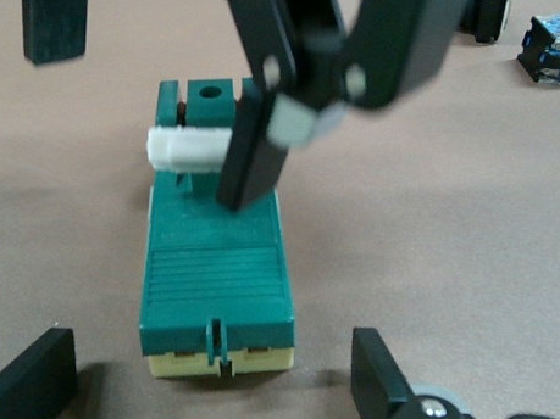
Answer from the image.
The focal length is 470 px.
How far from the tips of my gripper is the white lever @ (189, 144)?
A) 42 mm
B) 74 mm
B
